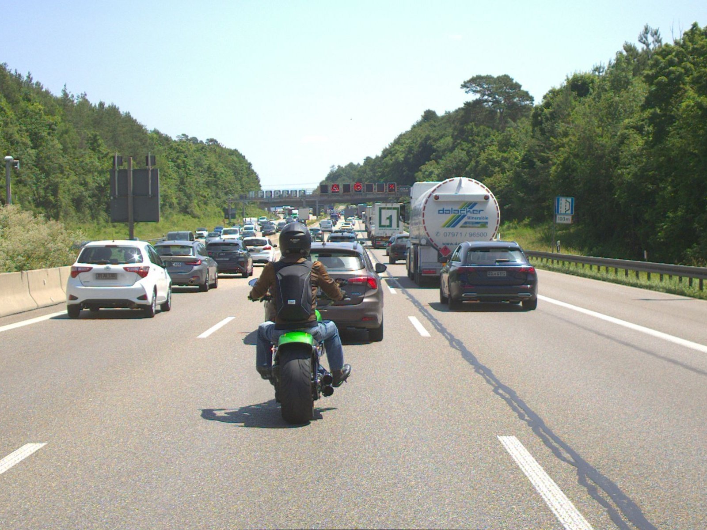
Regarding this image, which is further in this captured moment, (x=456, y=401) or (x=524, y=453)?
(x=456, y=401)

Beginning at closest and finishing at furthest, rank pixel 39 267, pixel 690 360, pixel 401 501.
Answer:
pixel 401 501 < pixel 690 360 < pixel 39 267

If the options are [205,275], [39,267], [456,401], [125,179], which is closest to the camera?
[456,401]

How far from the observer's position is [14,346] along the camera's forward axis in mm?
21235

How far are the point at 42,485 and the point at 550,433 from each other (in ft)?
13.9

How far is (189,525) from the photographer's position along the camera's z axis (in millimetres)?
8105

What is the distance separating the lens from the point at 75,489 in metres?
9.17

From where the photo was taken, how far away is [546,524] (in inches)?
319

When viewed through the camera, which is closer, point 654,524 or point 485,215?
point 654,524

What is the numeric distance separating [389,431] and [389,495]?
2.97 metres

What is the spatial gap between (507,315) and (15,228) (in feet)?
35.0

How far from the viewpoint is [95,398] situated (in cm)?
1439

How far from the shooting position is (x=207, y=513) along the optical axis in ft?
27.8

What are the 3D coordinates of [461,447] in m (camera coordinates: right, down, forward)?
(0.80, 1.33, 11.13)

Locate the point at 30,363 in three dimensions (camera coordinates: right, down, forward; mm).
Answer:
(-3929, 1197, 18442)

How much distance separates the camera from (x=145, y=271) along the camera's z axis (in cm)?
2848

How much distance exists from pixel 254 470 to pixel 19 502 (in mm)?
1737

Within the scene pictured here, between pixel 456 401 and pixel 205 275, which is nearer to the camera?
pixel 456 401

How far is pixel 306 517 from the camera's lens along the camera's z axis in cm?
827

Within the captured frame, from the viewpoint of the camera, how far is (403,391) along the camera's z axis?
1520cm

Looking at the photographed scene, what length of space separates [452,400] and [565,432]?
8.09 feet

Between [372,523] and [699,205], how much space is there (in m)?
70.1

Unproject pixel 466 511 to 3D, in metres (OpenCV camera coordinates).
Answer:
(0.64, 1.39, 8.58)
